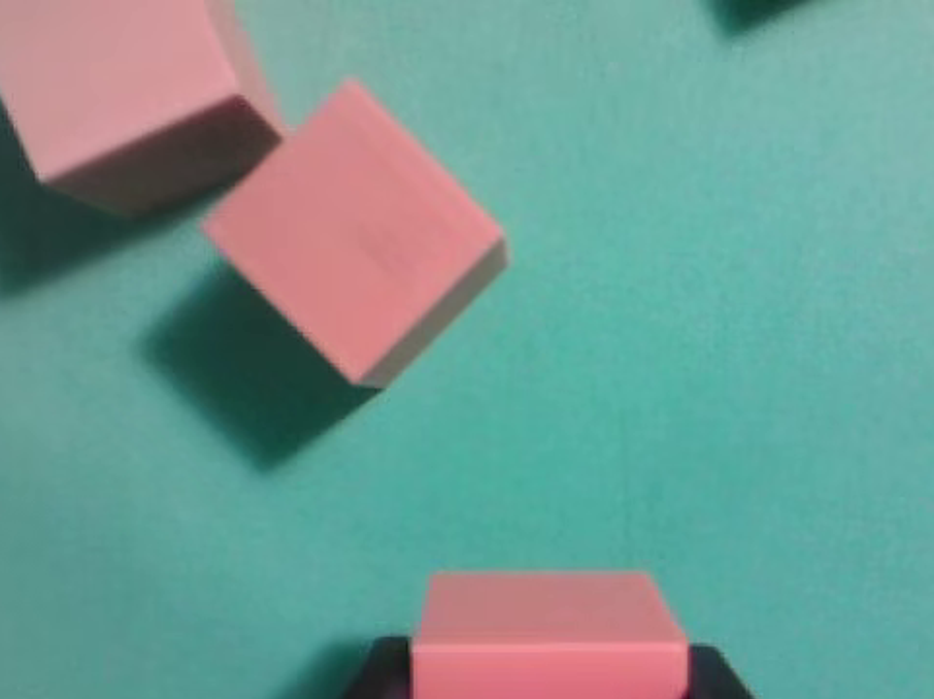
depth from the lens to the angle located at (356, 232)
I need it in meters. Around 0.134 metres
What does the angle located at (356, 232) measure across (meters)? Around 0.035 metres
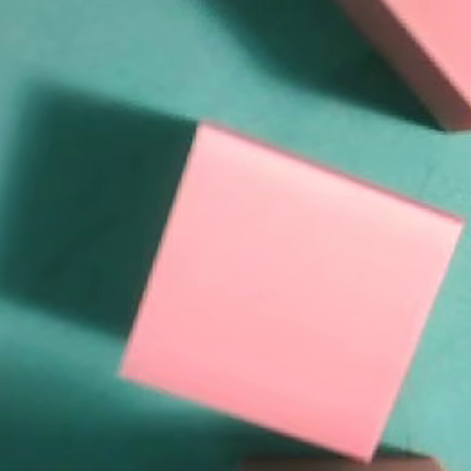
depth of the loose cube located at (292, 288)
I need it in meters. Around 0.097 metres
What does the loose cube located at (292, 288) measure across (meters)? Around 0.031 metres
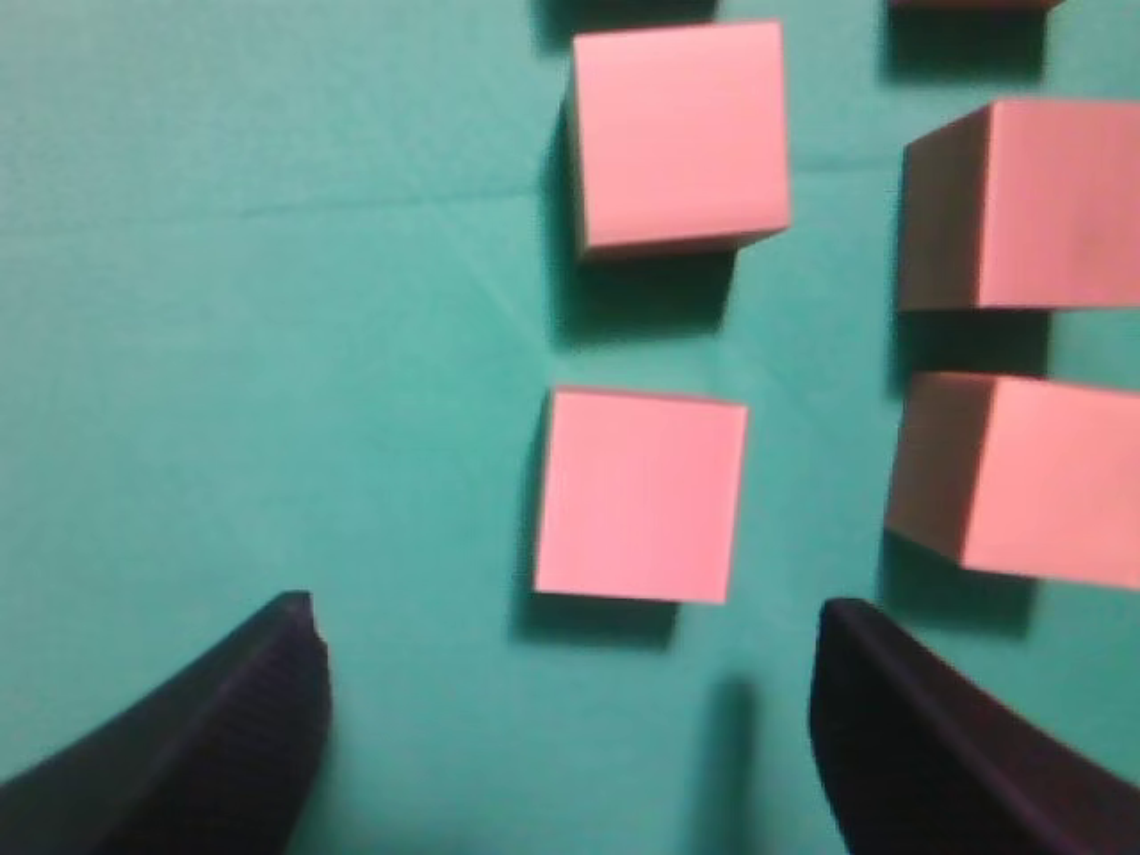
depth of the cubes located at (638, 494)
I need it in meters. Around 0.137 metres
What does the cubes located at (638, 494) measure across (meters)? Around 0.031 metres
